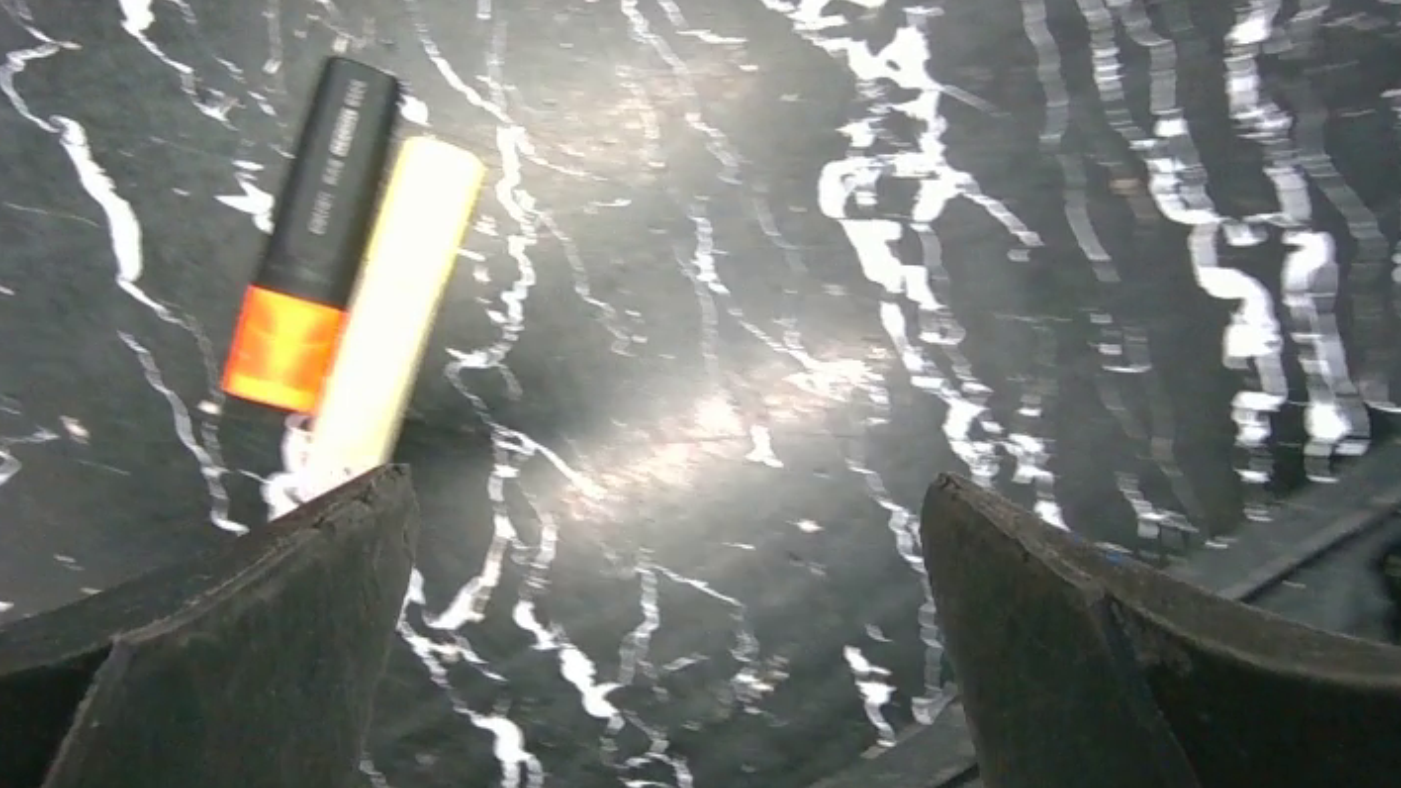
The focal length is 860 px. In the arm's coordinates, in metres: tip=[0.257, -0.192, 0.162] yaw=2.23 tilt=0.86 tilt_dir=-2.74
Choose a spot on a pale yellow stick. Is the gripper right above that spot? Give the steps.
Pale yellow stick: pixel (430, 197)
Where the gripper would land: (548, 413)
Error right in the image ≈ -0.038 m
Error up in the image ≈ 0.069 m
Image right, in the arm's axes = (cos(yaw), sin(yaw)) = (cos(2.23), sin(2.23)) = (-0.612, 0.790)
Image up, in the arm's axes = (-sin(yaw), cos(yaw)) = (-0.790, -0.612)
Move = error right * image right + error up * image up = -0.038 * (-0.612, 0.790) + 0.069 * (-0.790, -0.612) = (-0.031, -0.072) m
New position = tip + move = (0.257, -0.192) + (-0.031, -0.072) = (0.226, -0.264) m
Length of the move = sqrt((-0.031)^2 + (-0.072)^2) = 0.078 m
Lined up (within 0.02 m)? 0.078 >= 0.02, so no
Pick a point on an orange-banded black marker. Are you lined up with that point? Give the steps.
Orange-banded black marker: pixel (289, 327)
Where the gripper would land: (548, 413)
Error right in the image ≈ -0.079 m
Error up in the image ≈ 0.029 m
Image right, in the arm's axes = (cos(yaw), sin(yaw)) = (cos(2.23), sin(2.23)) = (-0.612, 0.790)
Image up, in the arm's axes = (-sin(yaw), cos(yaw)) = (-0.790, -0.612)
Move = error right * image right + error up * image up = -0.079 * (-0.612, 0.790) + 0.029 * (-0.790, -0.612) = (0.025, -0.080) m
New position = tip + move = (0.257, -0.192) + (0.025, -0.080) = (0.282, -0.272) m
Length of the move = sqrt(0.025^2 + (-0.080)^2) = 0.084 m
Lined up (within 0.02 m)? 0.084 >= 0.02, so no
